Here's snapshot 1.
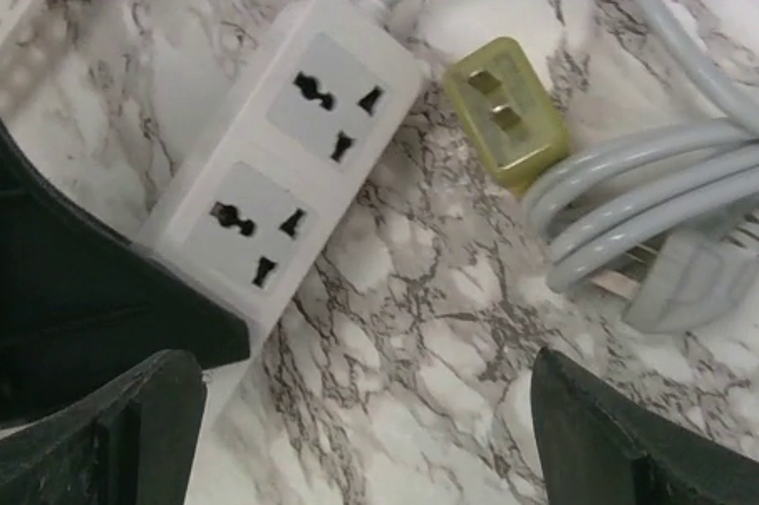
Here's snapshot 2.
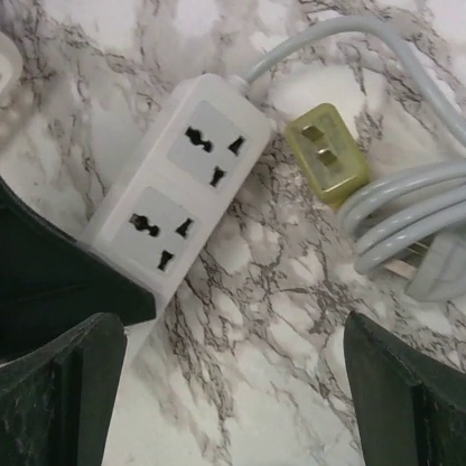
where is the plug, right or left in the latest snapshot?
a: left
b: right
b: right

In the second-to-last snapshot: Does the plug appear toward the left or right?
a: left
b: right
b: right

